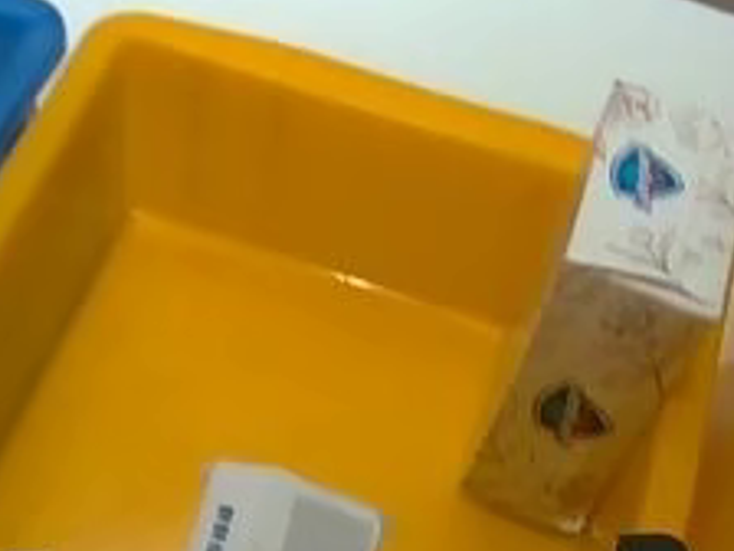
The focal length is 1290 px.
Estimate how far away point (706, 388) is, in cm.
29.2
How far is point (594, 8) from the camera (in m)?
0.46
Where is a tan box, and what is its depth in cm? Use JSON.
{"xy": [581, 372], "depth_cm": 29.0}
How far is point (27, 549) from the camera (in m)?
0.33
